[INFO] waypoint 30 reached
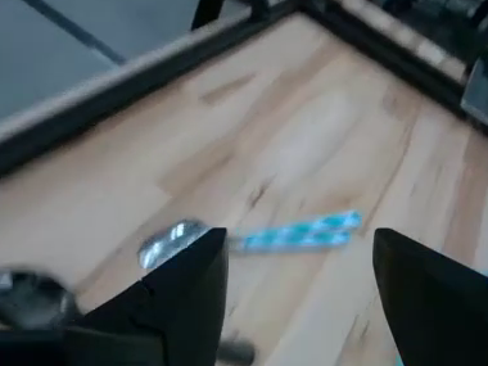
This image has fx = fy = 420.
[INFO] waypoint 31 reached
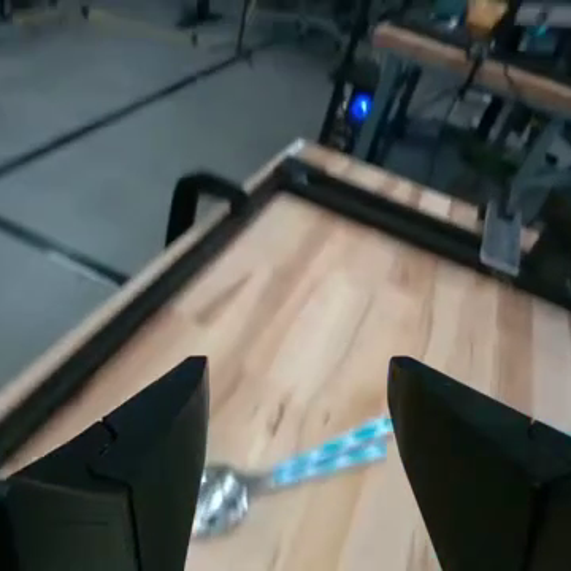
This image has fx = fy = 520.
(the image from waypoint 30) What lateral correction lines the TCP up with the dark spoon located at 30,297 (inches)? Left: 5.7 inches
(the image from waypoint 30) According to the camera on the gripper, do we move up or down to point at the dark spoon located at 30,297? Down
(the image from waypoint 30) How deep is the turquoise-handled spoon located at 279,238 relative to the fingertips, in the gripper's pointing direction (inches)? Approximately 8.2 inches
